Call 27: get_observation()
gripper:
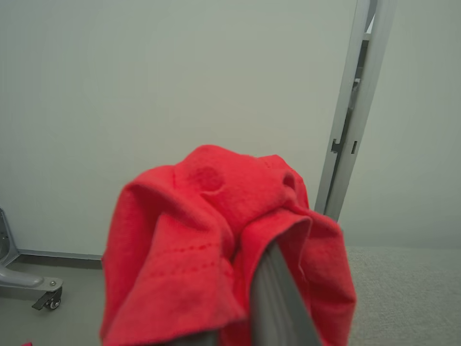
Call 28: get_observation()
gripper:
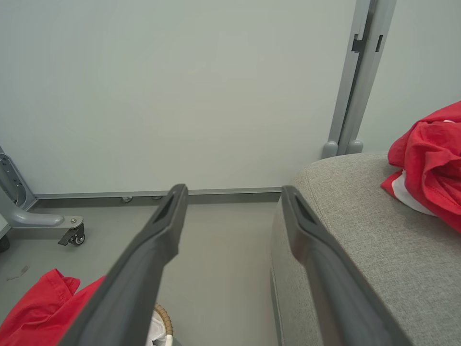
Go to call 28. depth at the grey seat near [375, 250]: 24.5 cm.
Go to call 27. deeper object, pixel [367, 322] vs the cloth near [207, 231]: Pixel [367, 322].
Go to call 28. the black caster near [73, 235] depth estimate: 65.9 cm.
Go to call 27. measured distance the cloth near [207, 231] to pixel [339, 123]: 64.1 cm.
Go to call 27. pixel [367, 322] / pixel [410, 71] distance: 58.0 cm.
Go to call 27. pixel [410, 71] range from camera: 56.9 cm.
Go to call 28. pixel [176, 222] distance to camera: 9.0 cm.
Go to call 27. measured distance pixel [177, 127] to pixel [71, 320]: 60.6 cm.
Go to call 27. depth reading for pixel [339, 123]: 62.1 cm.
